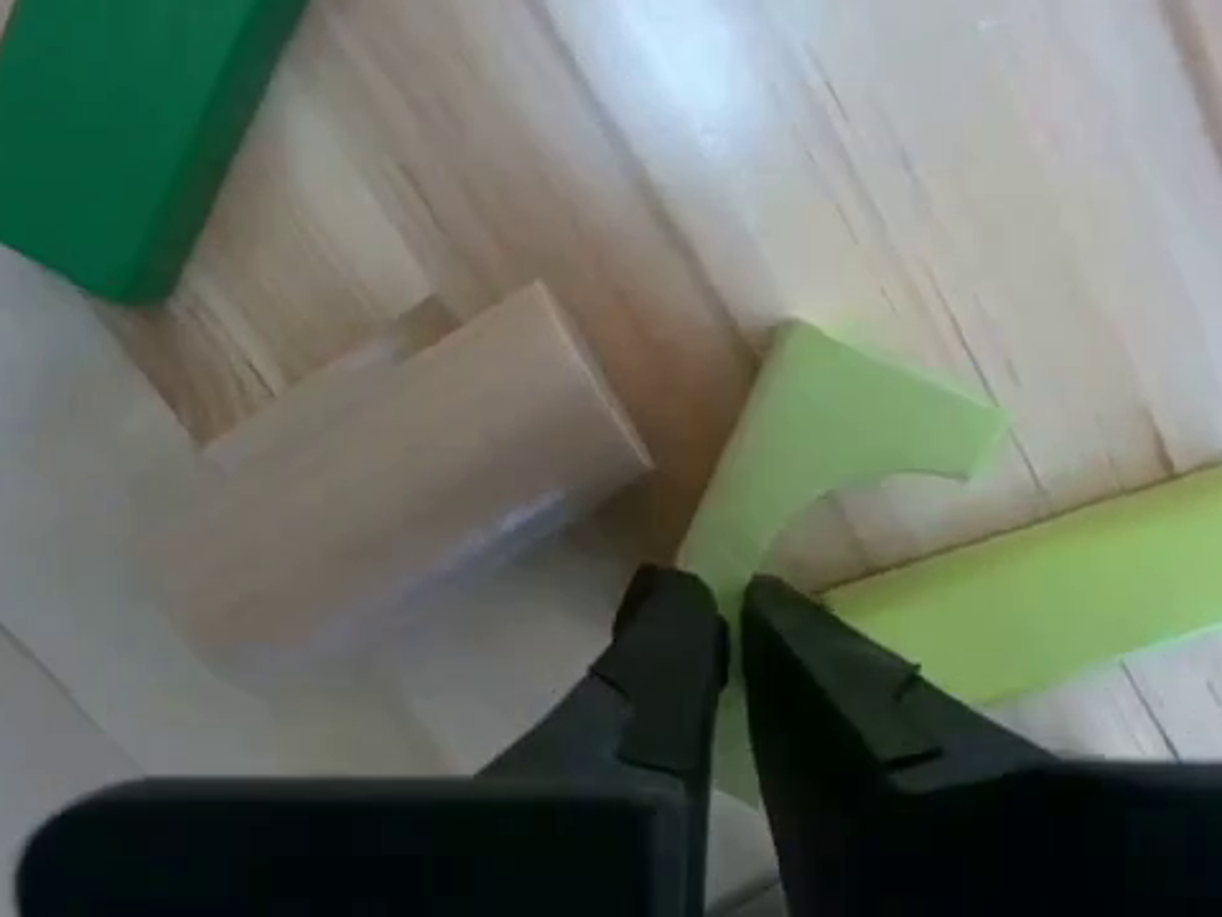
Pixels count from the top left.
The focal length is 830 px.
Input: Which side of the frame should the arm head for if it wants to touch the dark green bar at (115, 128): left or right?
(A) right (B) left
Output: B
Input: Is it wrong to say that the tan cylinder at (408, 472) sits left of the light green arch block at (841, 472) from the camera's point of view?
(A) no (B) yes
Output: A
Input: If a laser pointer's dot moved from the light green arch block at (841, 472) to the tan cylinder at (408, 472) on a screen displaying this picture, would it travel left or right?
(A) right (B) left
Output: B
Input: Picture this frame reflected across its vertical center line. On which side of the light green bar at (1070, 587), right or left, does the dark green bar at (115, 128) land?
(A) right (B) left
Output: A
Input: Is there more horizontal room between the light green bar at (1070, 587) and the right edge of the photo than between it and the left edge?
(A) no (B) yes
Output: A
